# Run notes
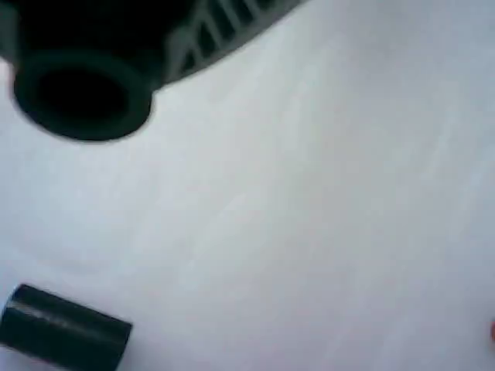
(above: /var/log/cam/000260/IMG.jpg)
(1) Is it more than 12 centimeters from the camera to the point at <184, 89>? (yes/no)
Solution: yes
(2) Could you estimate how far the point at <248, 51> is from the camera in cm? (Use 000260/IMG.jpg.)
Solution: 25.1 centimeters
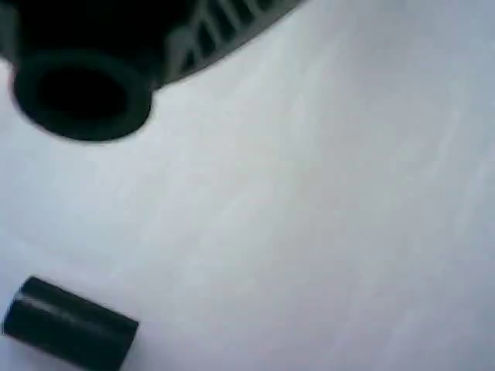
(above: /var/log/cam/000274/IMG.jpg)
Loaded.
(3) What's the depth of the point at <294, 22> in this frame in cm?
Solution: 24.8 centimeters
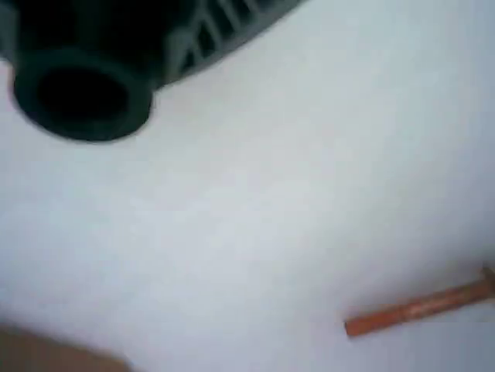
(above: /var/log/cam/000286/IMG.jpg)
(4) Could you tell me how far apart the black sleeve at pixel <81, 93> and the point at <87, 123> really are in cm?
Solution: 0.7 centimeters
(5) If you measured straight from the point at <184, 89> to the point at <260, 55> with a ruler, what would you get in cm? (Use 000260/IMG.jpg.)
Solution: 6.0 centimeters
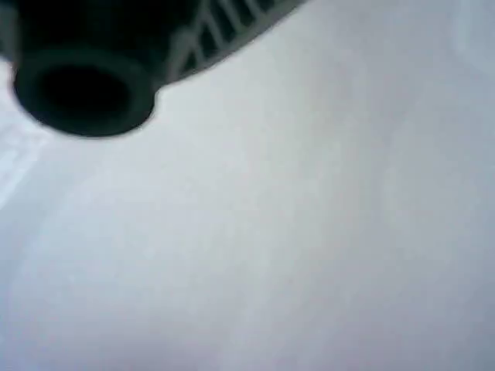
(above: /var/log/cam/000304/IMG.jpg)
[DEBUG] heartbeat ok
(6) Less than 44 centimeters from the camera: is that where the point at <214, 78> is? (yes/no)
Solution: yes
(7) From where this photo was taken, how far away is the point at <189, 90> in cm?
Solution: 19.6 centimeters
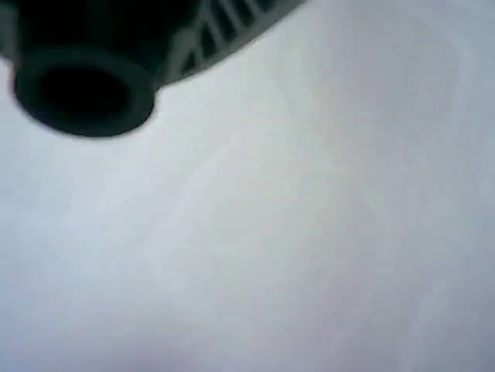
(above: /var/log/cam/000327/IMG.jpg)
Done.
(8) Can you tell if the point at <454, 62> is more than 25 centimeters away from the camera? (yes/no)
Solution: no
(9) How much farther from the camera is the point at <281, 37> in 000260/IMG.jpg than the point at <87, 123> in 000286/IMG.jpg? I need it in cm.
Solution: 17.3 centimeters
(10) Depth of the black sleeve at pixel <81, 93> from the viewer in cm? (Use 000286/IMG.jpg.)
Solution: 7.8 centimeters
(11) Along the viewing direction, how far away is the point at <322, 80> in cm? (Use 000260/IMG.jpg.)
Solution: 25.4 centimeters
